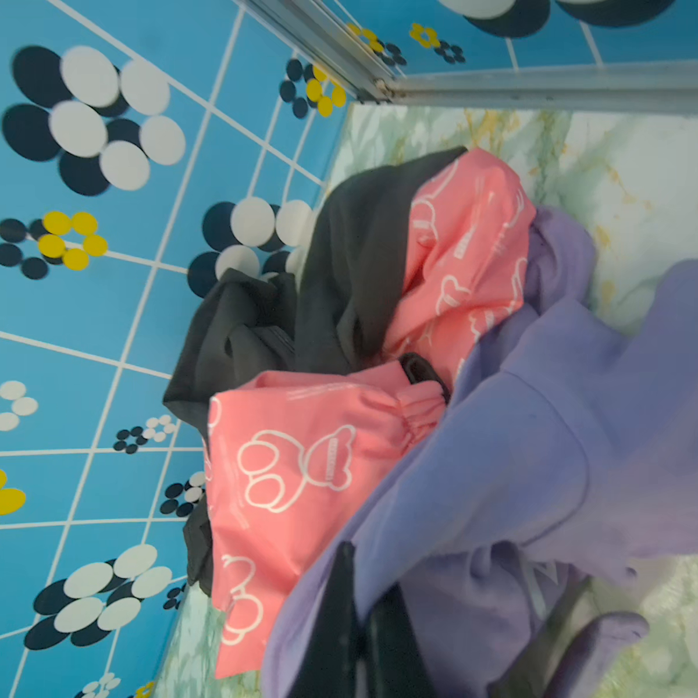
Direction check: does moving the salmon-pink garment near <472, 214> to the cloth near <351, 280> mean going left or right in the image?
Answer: Left.
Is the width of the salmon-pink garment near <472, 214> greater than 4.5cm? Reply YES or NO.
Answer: YES.
